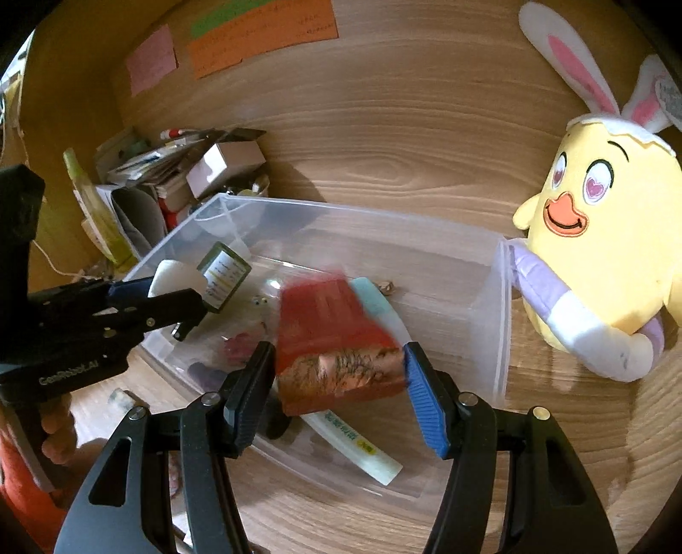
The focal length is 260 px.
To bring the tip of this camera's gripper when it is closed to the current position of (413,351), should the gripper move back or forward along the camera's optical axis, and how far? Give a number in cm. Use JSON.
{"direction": "back", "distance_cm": 2.9}

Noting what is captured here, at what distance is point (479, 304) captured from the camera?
0.605 ft

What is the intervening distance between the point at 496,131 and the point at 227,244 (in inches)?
11.44

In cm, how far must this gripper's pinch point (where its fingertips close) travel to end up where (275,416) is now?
5.9

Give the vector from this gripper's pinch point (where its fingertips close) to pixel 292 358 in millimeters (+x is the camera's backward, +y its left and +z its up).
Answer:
(24, 19, 5)

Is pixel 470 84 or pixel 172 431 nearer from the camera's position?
pixel 172 431

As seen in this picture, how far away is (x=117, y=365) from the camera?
81mm

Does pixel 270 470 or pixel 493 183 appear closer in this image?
pixel 270 470

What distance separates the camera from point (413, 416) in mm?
147

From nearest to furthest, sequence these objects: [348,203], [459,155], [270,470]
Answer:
1. [270,470]
2. [459,155]
3. [348,203]

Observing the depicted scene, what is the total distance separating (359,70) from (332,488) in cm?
33.1

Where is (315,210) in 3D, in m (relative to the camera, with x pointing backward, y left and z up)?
(-0.197, 0.016, 0.055)

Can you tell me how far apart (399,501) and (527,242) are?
0.652 ft

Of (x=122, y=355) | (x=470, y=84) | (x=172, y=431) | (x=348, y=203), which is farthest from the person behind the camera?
(x=348, y=203)

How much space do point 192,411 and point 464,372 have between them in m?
0.166

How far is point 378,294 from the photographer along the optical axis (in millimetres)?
203

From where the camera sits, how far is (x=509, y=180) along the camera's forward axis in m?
0.205

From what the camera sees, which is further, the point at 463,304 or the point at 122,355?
the point at 463,304

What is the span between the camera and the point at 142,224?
26.1cm

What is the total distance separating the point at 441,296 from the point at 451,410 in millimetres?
147

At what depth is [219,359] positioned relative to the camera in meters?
0.196

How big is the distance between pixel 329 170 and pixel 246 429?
0.914ft

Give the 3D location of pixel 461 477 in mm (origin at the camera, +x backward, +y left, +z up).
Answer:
(-43, -29, -45)

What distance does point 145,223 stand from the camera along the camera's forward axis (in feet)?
0.868

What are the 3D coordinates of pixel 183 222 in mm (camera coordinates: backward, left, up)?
(-207, 140, 55)

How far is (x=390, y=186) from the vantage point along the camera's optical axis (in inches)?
10.67

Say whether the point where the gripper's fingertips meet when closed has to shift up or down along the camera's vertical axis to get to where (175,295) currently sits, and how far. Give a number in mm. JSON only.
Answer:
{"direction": "up", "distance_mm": 29}
